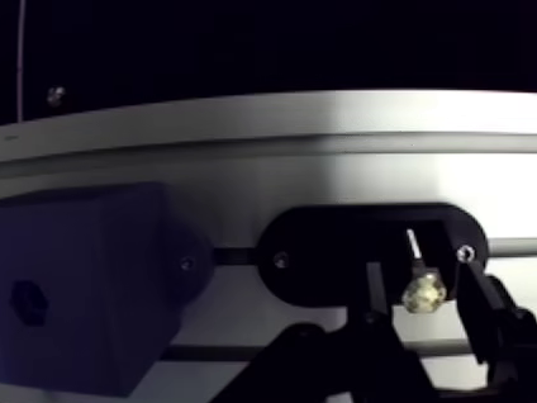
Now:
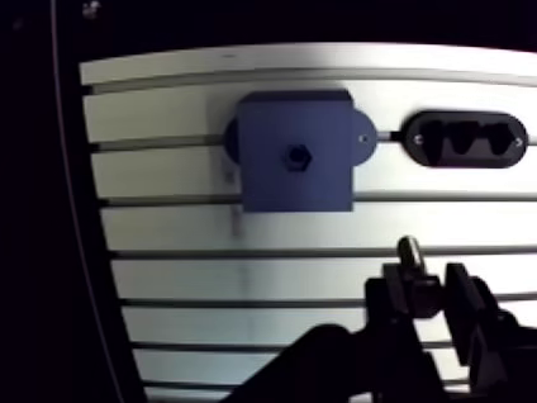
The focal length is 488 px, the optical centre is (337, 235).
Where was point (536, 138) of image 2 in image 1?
[502, 243]
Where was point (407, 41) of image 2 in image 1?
[256, 89]
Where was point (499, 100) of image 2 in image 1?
[434, 181]
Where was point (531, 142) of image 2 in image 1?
[493, 251]
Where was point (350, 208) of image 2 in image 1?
[121, 392]
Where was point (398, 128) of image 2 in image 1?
[251, 243]
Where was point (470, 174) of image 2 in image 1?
hidden
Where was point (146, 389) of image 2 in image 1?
out of view
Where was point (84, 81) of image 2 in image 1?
out of view
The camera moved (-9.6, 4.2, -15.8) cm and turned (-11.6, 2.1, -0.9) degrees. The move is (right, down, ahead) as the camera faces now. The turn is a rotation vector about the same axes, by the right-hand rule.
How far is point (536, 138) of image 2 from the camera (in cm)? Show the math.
Match in image 1: (502, 243)
Lens distortion: too large to triangulate
Estimated depth ~ 38.4 cm
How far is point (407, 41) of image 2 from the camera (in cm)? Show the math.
Match in image 1: (256, 89)
Lens distortion: too large to triangulate
Estimated depth ~ 34.9 cm
